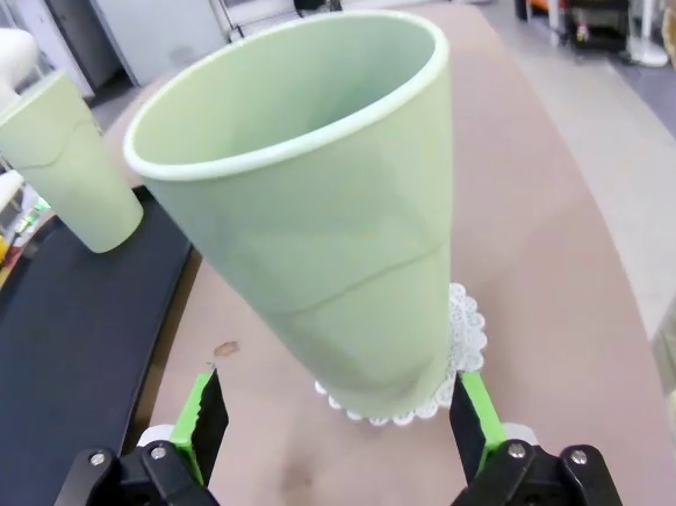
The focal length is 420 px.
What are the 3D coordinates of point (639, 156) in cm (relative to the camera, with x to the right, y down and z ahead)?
(124.6, -41.1, 140.1)

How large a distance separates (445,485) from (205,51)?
4.34 meters

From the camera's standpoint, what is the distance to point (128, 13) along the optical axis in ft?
10.82

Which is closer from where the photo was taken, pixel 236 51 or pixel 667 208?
pixel 236 51

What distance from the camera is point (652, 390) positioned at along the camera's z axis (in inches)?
6.19

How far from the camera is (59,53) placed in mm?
3612

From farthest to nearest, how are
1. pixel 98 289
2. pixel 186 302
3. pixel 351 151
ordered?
1. pixel 98 289
2. pixel 186 302
3. pixel 351 151

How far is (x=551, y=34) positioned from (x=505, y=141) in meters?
2.60

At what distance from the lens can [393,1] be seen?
11.047 ft

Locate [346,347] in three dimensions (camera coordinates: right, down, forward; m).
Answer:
(0.003, 0.030, 0.132)

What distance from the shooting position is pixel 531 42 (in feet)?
7.47

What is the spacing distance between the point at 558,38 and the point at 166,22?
3399 mm

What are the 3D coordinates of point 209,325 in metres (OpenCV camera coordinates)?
(-0.082, 0.046, 0.260)

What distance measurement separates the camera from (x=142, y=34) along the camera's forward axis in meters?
3.49

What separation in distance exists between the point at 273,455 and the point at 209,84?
16.9 cm

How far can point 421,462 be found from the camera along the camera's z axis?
172mm

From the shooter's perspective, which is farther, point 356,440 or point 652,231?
point 652,231

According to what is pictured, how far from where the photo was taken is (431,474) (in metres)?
0.17

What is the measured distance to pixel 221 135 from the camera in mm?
136

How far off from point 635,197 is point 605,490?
5.248ft

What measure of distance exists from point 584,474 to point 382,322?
2.89 inches

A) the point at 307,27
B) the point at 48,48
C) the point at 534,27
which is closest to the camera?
the point at 307,27

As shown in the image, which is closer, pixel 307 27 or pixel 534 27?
pixel 307 27
